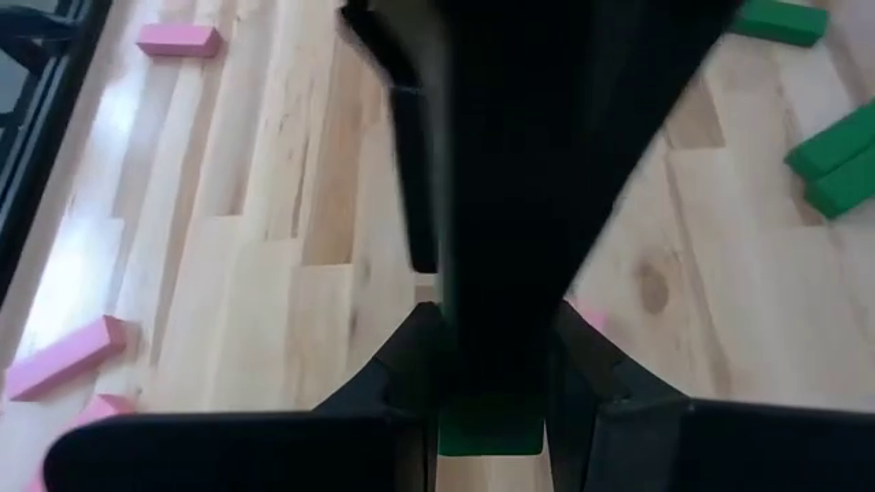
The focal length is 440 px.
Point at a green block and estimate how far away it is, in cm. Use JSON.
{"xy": [845, 138], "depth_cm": 28.4}
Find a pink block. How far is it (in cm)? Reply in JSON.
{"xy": [168, 40], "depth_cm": 40.3}
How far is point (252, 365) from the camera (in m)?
0.293
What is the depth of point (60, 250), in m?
0.346
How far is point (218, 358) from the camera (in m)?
0.298
